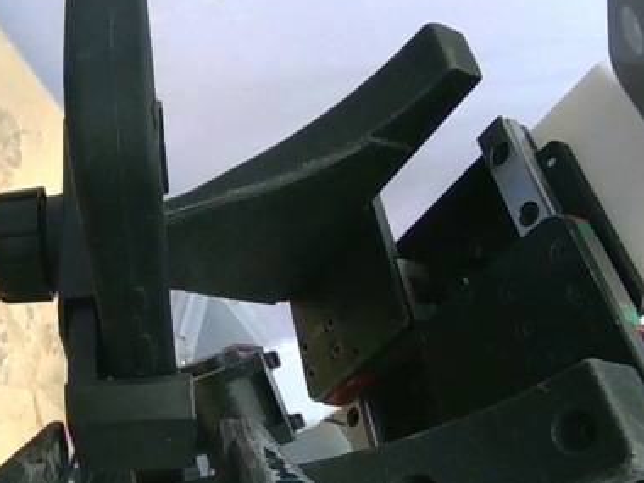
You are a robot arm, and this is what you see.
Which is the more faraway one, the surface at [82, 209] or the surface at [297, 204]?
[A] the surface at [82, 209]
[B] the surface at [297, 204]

[B]

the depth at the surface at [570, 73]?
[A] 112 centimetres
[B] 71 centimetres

[B]

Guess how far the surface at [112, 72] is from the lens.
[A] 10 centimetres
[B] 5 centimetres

[A]

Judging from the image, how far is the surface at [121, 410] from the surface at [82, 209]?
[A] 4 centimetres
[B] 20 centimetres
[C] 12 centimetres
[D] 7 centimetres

[A]

